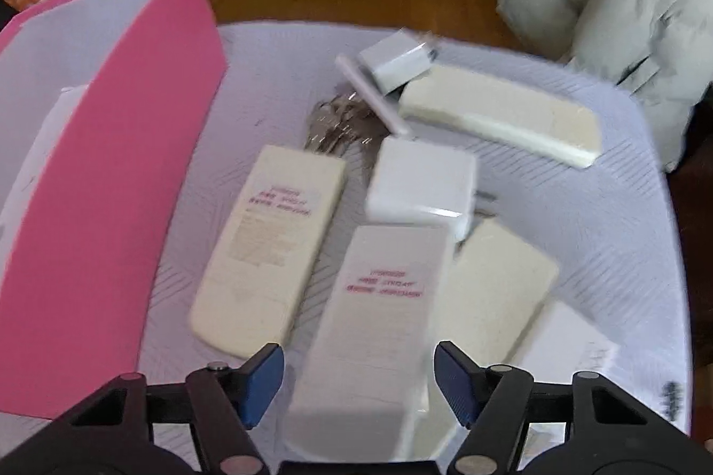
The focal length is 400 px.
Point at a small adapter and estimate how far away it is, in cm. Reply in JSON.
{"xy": [397, 58], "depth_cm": 23.4}
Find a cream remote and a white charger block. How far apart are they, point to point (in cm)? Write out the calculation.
Cream remote: at (266, 255), depth ≈ 20.7 cm
White charger block: at (420, 187), depth ≈ 20.4 cm
Difference across the image ≈ 8.9 cm
Depth difference = 20.7 - 20.4 = 0.3 cm
Distance = √(difference across the image² + depth difference²) = √(8.9² + 0.3²) = 8.9 cm
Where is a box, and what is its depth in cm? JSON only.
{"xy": [95, 191], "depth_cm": 15.8}
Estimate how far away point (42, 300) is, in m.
0.125
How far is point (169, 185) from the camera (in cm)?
22.9
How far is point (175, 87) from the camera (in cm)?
21.7
